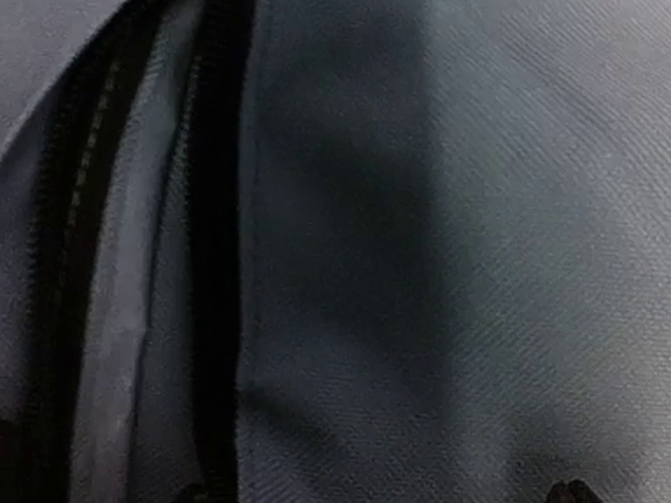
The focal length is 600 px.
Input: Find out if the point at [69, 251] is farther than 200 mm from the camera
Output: No.
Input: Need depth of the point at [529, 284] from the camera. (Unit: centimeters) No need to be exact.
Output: About 10 cm.
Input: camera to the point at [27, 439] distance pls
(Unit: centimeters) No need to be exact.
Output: About 9 cm.
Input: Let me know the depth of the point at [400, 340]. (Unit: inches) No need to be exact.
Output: About 4 in.
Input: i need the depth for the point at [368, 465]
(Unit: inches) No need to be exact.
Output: About 4 in.
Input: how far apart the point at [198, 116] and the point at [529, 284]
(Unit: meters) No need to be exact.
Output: About 0.07 m.
